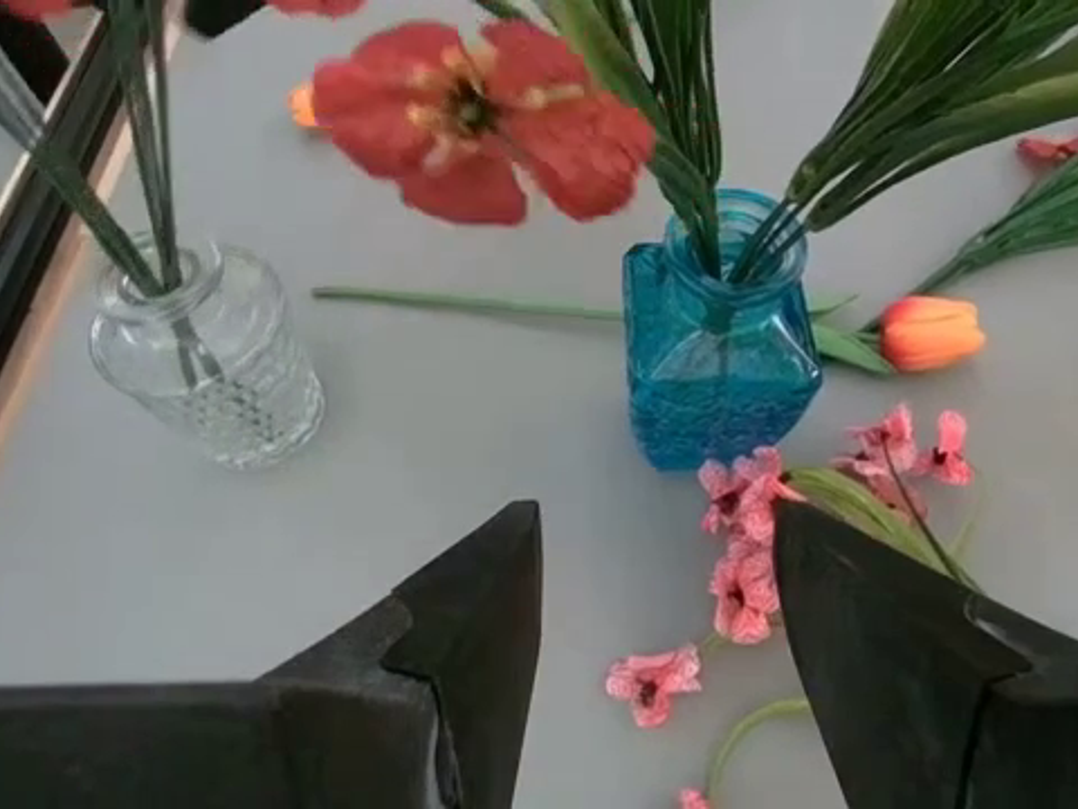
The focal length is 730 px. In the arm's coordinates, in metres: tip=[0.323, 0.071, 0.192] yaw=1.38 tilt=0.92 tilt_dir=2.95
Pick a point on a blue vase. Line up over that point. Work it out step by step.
Blue vase: pixel (715, 338)
Where the gripper would land: (624, 746)
Error right in the image ≈ 0.032 m
Error up in the image ≈ 0.111 m
Image right, in the arm's axes = (cos(yaw), sin(yaw)) = (cos(1.38), sin(1.38)) = (0.190, 0.982)
Image up, in the arm's axes = (-sin(yaw), cos(yaw)) = (-0.982, 0.190)
Move = error right × image right + error up × image up = 0.032 × (0.190, 0.982) + 0.111 × (-0.982, 0.190) = (-0.103, 0.053) m
Goal = tip + move = (0.323, 0.071) + (-0.103, 0.053) = (0.220, 0.124) m
Length of the move = √((-0.103)² + 0.053²) = 0.116 m
Lined up to begin with (within 0.02 m)? 0.116 ≥ 0.02, so no
